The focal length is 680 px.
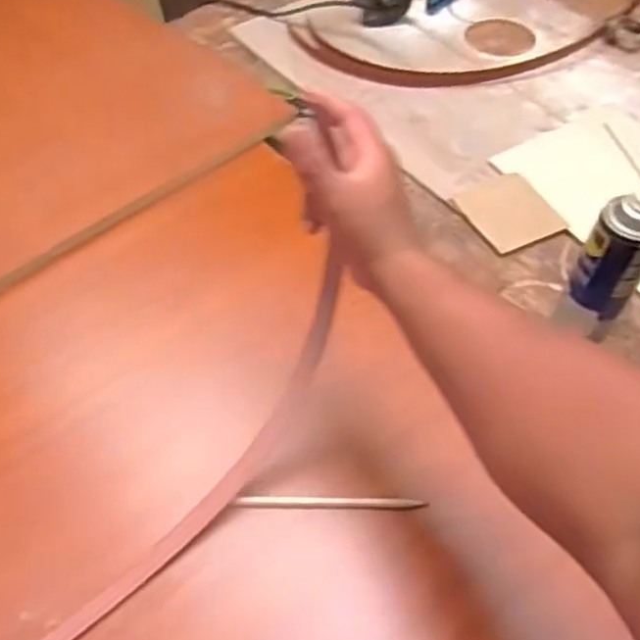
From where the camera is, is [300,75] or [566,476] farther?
[300,75]

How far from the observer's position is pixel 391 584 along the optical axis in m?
0.579

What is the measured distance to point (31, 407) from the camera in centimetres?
66.0

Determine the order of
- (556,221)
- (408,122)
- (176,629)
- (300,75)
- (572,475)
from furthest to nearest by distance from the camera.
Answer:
1. (300,75)
2. (408,122)
3. (556,221)
4. (176,629)
5. (572,475)

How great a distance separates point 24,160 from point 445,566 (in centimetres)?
66.8

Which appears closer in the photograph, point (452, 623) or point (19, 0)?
point (452, 623)

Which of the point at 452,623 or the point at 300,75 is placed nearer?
the point at 452,623

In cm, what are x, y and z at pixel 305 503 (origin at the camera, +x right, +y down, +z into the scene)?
(-1.6, 16.7, 60.2)

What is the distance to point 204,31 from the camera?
117.6 cm

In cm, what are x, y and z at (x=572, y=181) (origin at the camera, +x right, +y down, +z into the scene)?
(31.1, -16.8, 91.7)

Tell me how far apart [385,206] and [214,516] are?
11.86 inches

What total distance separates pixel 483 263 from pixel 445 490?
0.343 metres

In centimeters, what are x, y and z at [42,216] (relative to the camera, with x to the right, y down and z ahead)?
(-32.9, -11.8, 77.9)

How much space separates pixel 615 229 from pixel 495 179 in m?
0.274

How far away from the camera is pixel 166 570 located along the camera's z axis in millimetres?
551

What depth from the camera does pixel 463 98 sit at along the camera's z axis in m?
1.066

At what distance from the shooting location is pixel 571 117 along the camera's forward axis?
3.421ft

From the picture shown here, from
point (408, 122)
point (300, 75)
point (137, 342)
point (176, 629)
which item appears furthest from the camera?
point (300, 75)

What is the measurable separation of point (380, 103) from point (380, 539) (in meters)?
0.703

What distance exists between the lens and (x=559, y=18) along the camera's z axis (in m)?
1.205

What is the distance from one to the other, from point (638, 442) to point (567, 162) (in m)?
0.660

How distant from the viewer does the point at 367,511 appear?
60.8 centimetres

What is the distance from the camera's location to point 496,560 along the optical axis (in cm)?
58.0
